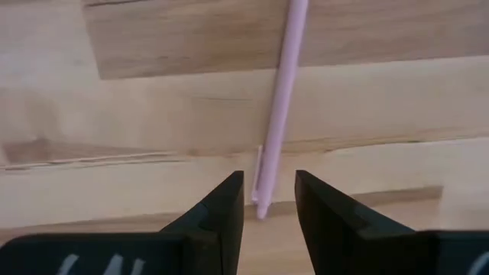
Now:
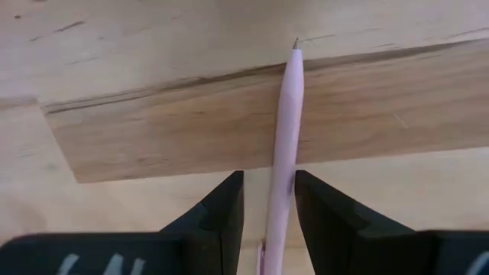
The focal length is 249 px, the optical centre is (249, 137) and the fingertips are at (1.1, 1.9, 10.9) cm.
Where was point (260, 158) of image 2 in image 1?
[267, 59]
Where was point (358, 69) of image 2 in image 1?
out of view
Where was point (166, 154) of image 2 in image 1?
[185, 53]
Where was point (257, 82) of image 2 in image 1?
out of view
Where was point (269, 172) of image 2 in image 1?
[273, 73]
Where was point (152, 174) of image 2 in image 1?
[170, 72]
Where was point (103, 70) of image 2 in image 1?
out of view
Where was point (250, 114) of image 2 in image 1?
[261, 20]
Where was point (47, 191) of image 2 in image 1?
[69, 88]
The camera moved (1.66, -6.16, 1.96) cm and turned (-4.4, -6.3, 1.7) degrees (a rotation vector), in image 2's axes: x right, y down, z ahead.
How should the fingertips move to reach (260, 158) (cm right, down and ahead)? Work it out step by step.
Match in image 1: (267, 59)
Lens distortion: small
With the camera's turn undone = (267, 59) rotated by (4.4, 6.3, -1.7) degrees = (293, 35)
Shift in y = 35 − 158 = -123 px
Pixels from centre = 35 − 137 = -102 px
Depth = (focal length × move down − pixels from centre × move ahead) / shift = (249 × (-6.16) − (-102) × 1.96) / (-123) = (-1533.84 − (-199.92)) / (-123) = -1333.92 / (-123) = 10.8 cm
Right of the camera = (x − centre x) × depth / focal length = (260 − 249) × 10.8 / 249 = 0.5 cm
Down from the camera = (y − centre y) × depth / focal length = (158 − 137) × 10.8 / 249 = 0.9 cm
From the fingertips = (right, down, depth) − fingertips = (0.5, 0.9, 10.8) − (1.1, 1.9, 10.9) = (-0.6, -1.0, -0.1) cm
Between the fingers? yes
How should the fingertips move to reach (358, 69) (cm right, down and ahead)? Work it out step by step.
Match in image 1: out of view, so can't triangulate
Estimated depth ≈ 9.2 cm
Right of the camera = (x − centre x) × depth / focal length = (358 − 249) × 9.2 / 249 = 4.0 cm
Down from the camera = (y − centre y) × depth / focal length = (69 − 137) × 9.2 / 249 = -2.5 cm
From the fingertips = (right, down, depth) − fingertips = (4.0, -2.5, 9.2) − (1.1, 1.9, 10.9) = (2.9, -4.4, -1.7) cm
Between the fingers? no
